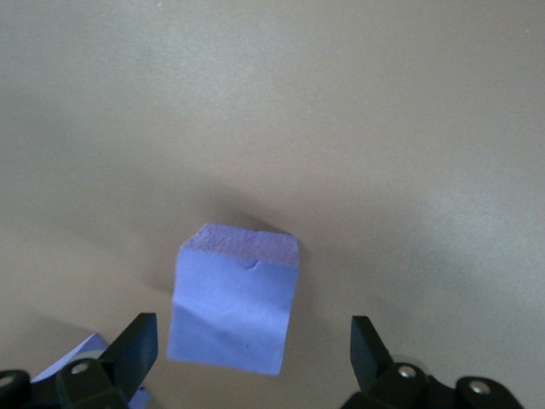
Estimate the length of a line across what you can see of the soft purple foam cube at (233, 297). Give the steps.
Real size ~ 5.8 cm
Opposite edges: (174, 288), (290, 306)
Apparent size = sqrt((290 - 174)**2 + (306 - 288)**2) = 117 px
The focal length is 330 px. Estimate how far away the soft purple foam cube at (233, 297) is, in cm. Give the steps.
Distance = focal length * real size / apparent size = 330 * 5.8 / 117 = 16.4 cm
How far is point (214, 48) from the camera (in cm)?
19.6
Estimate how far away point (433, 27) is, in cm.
19.0
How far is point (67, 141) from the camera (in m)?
0.209
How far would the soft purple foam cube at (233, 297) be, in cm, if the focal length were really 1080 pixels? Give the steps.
Distance = focal length * real size / apparent size = 1080 * 5.8 / 117 = 53.5 cm
